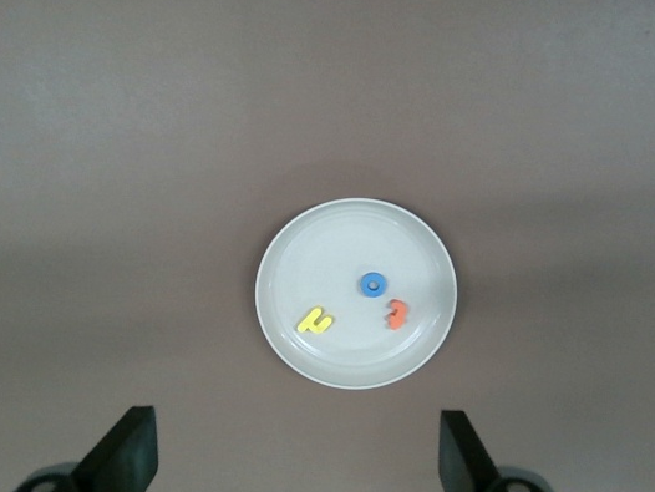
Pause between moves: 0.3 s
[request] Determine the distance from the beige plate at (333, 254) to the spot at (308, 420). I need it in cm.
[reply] Around 19.2 cm.
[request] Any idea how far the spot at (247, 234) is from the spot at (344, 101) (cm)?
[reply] Looks like 16.2 cm.
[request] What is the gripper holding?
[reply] Nothing
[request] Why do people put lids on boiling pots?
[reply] A lid traps heat and steam, so the food cooks faster.
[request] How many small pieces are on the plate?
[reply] There are three small pieces on the plate.
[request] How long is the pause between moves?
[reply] The pause between moves is 0.3 s.
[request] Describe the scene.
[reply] A round, pale plate sits on a plain greyish-brown surface. On it are a blue ring-shaped piece, a yellow piece and an orange piece shaped like characters. Two dark gripper fingers show at the bottom of the view.
